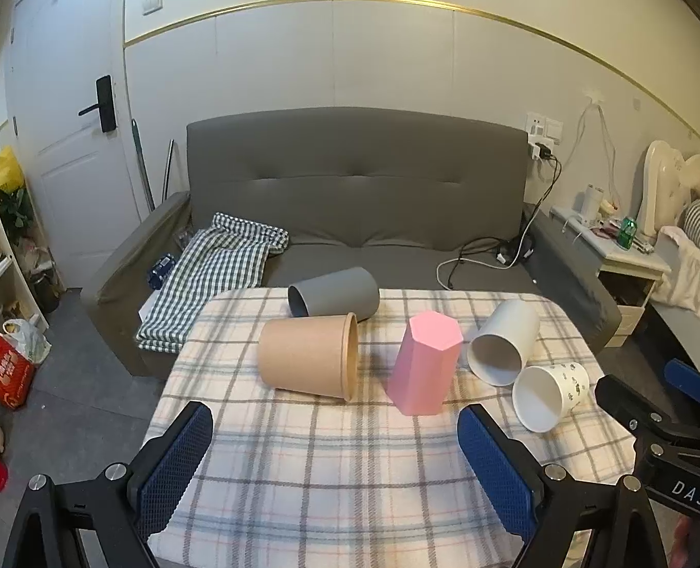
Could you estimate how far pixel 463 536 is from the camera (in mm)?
187

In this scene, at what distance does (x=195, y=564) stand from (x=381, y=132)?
1.020 m

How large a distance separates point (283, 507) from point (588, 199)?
1.360m

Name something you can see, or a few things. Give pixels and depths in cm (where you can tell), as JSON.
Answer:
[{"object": "pink hexagonal cup", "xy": [423, 370], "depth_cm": 26.5}, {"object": "plain white cup", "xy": [503, 344]}, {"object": "grey sofa", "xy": [356, 208], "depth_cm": 98.3}, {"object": "checked cloth", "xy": [213, 275], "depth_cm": 77.6}, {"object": "tan cup", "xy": [308, 355], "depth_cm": 27.5}, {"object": "plaid-covered table", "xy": [326, 490], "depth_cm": 22.8}]

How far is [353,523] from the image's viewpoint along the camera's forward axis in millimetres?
203

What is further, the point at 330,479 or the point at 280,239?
the point at 280,239

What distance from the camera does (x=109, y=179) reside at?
1018mm

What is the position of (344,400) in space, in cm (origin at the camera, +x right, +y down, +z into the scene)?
(-0.5, 12.0, 31.3)

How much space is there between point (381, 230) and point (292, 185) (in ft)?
1.035

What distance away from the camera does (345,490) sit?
0.229m

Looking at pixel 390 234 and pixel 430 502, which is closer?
pixel 430 502

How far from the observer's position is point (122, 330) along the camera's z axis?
2.178 ft

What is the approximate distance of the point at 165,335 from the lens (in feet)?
2.050

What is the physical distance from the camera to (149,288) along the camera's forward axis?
0.793 meters

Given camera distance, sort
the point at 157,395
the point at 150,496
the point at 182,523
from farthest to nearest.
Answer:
the point at 157,395 > the point at 182,523 > the point at 150,496

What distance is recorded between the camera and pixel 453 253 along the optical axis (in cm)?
99.7

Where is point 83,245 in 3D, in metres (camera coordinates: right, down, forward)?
(-1.354, -0.243, 1.185)

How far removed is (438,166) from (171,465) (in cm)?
100.1
